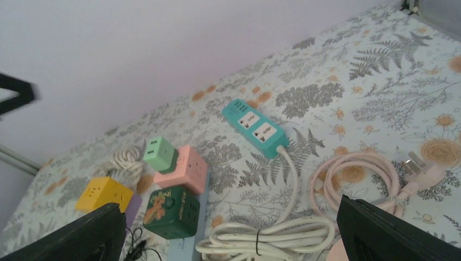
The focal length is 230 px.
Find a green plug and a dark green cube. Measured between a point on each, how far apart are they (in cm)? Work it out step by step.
Green plug: at (160, 154), depth ≈ 33.2 cm
Dark green cube: at (173, 205), depth ≈ 31.4 cm
Gap across the image ≈ 7.0 cm
Depth gap = 33.2 - 31.4 = 1.8 cm
Total distance = sqrt(gap across the image^2 + depth gap^2) = sqrt(7.0^2 + 1.8^2) = 7.2 cm
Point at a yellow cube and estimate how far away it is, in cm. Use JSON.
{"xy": [104, 191], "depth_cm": 39.4}
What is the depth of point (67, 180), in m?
0.65
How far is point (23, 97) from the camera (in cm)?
19.0
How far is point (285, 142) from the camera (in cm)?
39.4
